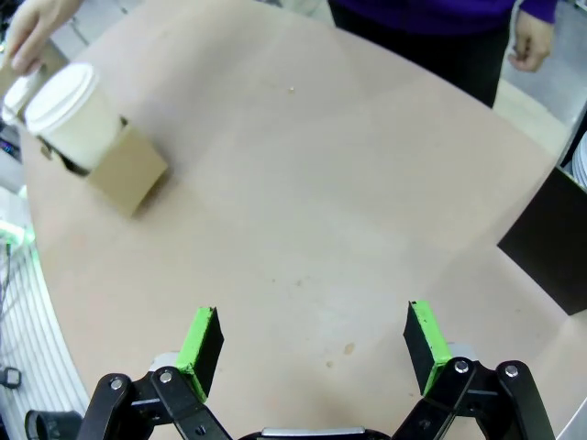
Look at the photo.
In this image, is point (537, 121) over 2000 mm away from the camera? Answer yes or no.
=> No
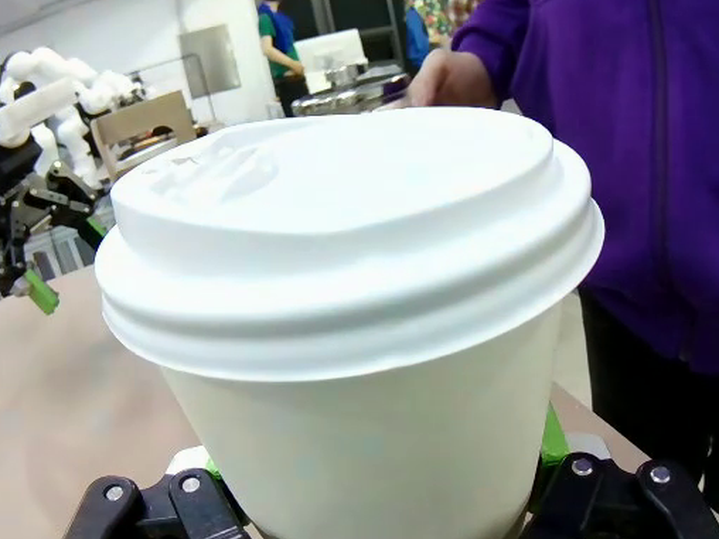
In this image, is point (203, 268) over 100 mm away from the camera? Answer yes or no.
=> No
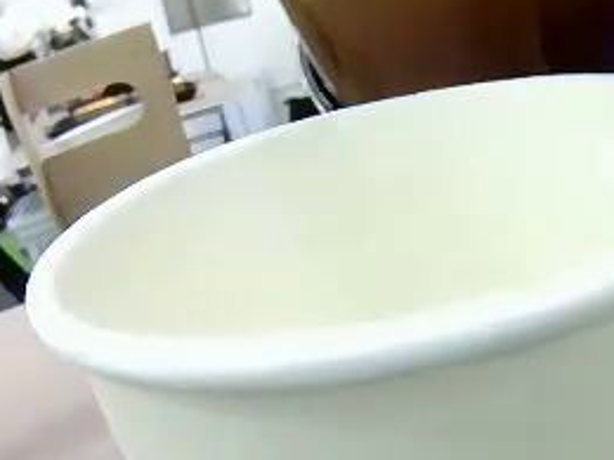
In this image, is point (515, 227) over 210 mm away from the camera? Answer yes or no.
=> No
